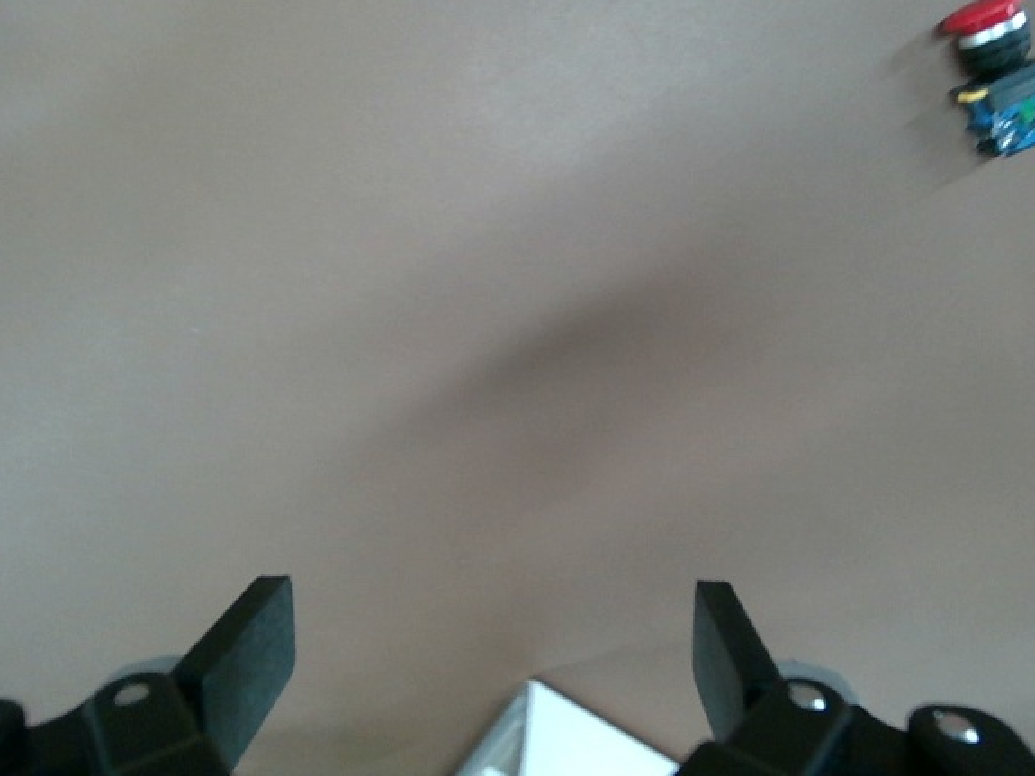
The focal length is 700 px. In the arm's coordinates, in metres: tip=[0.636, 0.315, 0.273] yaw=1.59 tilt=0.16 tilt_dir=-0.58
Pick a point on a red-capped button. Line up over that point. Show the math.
Red-capped button: pixel (999, 6)
Spot straight below the gripper: (564, 333)
Gap right in the picture ≈ 0.217 m
Gap up in the picture ≈ 0.176 m
Picture right, in the arm's axes = (cos(yaw), sin(yaw)) = (cos(1.59), sin(1.59)) = (-0.019, 1.000)
Picture up, in the arm's axes = (-sin(yaw), cos(yaw)) = (-1.000, -0.019)
Move = gap right · picture right + gap up · picture up = 0.217 · (-0.019, 1.000) + 0.176 · (-1.000, -0.019) = (-0.180, 0.214) m
Goal = tip + move = (0.636, 0.315) + (-0.180, 0.214) = (0.456, 0.529) m
Length of the move = √((-0.180)² + 0.214²) = 0.280 m
Lined up before the move (within 0.02 m)? 0.280 ≥ 0.02, so no
